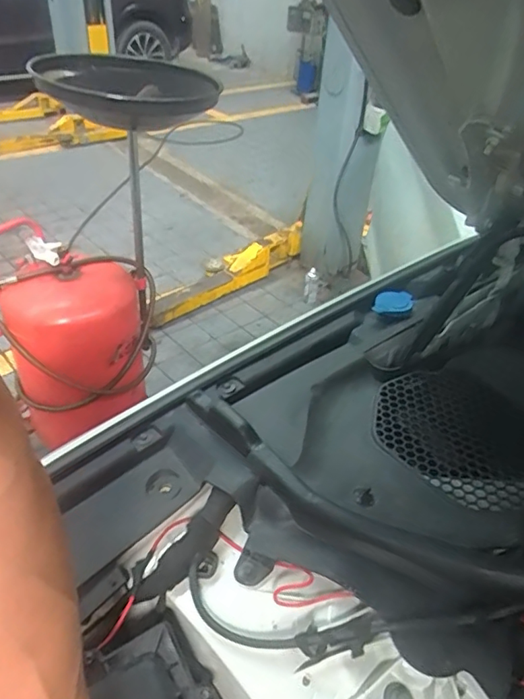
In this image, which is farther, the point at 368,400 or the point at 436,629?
the point at 368,400

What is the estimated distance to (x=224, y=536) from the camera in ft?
1.708

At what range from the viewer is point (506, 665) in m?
0.435

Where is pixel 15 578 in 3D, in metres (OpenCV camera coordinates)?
(-0.135, 0.125, 0.291)

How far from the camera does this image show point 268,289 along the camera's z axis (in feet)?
9.601

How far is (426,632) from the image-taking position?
0.431 m

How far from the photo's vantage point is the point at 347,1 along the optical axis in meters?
0.481

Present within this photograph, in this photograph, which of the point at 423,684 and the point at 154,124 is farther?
the point at 154,124

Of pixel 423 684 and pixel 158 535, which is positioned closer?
pixel 423 684

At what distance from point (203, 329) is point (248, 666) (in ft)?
6.991

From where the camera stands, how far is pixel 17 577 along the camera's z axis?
29.2cm

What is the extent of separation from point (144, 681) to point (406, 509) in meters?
0.267

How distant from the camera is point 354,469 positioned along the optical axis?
53.6 centimetres

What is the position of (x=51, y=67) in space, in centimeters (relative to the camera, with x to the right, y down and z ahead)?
(-55.5, -74.6, 140.5)

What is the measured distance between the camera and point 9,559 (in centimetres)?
28.8

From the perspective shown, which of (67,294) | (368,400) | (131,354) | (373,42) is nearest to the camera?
(373,42)

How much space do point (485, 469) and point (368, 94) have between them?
2.258m

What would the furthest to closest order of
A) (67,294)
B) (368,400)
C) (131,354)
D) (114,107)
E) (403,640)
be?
(131,354)
(67,294)
(114,107)
(368,400)
(403,640)

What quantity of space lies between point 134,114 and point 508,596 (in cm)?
127.7

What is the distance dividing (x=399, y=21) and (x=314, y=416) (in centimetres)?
38.5

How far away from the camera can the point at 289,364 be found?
2.167 ft

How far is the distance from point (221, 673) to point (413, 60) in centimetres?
56.8

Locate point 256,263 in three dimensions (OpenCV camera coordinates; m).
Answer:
(-0.027, -0.457, 2.835)
